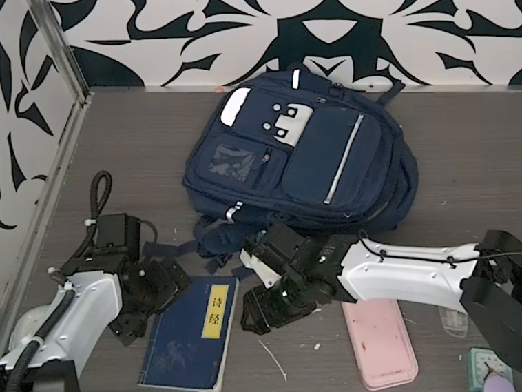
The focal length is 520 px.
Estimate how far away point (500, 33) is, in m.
1.20
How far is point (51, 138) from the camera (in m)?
1.19
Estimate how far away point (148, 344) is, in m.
0.86
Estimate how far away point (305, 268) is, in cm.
71.3
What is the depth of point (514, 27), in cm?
116.4
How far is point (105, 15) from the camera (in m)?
1.13
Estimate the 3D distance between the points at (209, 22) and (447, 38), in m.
0.54
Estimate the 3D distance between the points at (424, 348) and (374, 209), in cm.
24.9
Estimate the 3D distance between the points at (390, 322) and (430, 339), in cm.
7.8
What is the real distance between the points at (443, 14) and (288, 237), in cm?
68.3
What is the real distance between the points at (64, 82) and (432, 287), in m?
1.02
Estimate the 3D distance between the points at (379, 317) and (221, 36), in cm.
68.0
